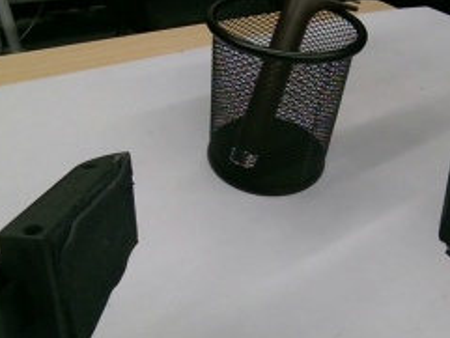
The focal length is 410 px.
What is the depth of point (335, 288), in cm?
21.6
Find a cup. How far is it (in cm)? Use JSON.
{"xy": [284, 92], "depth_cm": 21.4}
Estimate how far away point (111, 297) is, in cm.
19.8
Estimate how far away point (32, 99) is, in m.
0.31
